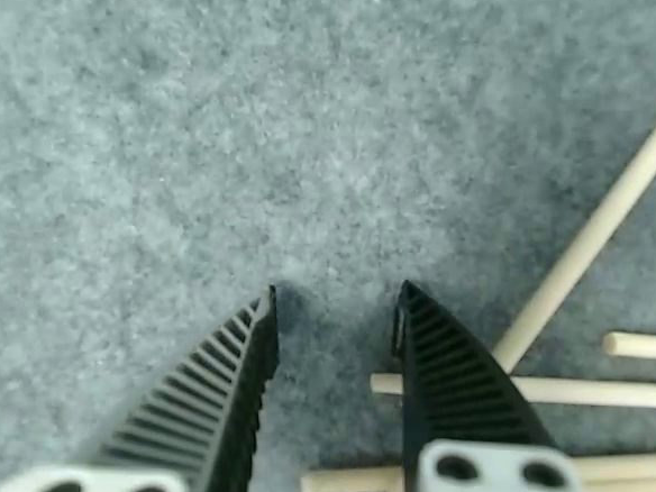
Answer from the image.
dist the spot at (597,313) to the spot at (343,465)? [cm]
Roughly 7 cm in a straight line.

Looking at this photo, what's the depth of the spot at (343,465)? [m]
Depth: 0.12 m.

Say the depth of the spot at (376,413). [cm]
Around 12 cm.

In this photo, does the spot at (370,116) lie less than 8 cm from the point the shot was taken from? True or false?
false

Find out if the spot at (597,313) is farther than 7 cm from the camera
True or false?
true

